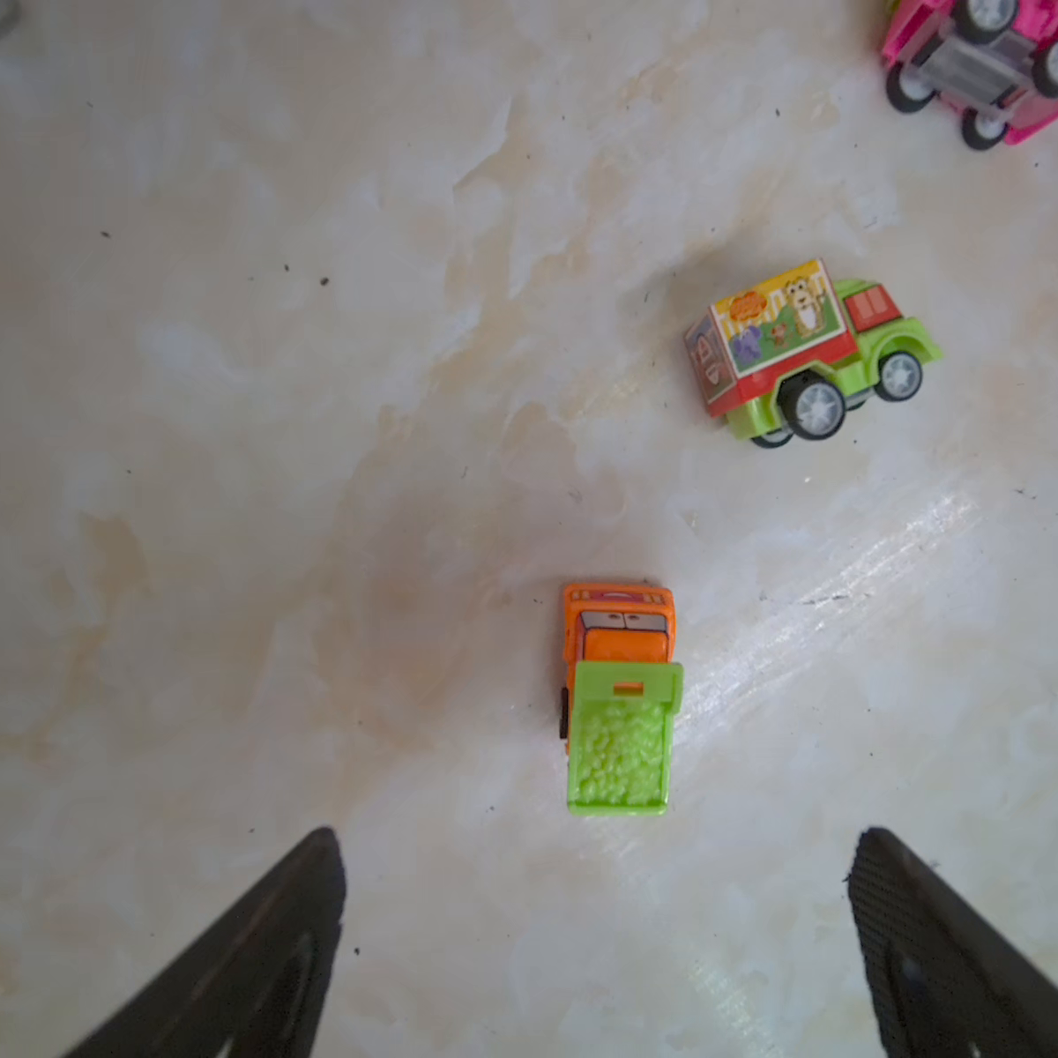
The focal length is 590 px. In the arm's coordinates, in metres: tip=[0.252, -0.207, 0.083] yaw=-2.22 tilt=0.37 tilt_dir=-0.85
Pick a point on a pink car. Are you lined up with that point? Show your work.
Pink car: at (1017, 60)
Going straight down, the gripper lands at: (580, 725)
Offset right in the image ≈ 0.104 m
Offset up in the image ≈ 0.146 m
Image right, in the arm's axes = (cos(yaw), sin(yaw)) = (cos(-2.22), sin(-2.22)) = (-0.605, -0.797)
Image up, in the arm's axes = (-sin(yaw), cos(yaw)) = (0.797, -0.605)
Move = offset right × image right + offset up × image up = 0.104 × (-0.605, -0.797) + 0.146 × (0.797, -0.605) = (0.053, -0.171) m
Goal = tip + move = (0.252, -0.207) + (0.053, -0.171) = (0.305, -0.378) m
Distance to move = √(0.053² + (-0.171)²) = 0.179 m
Lined up (within 0.02 m)? 0.179 ≥ 0.02, so no
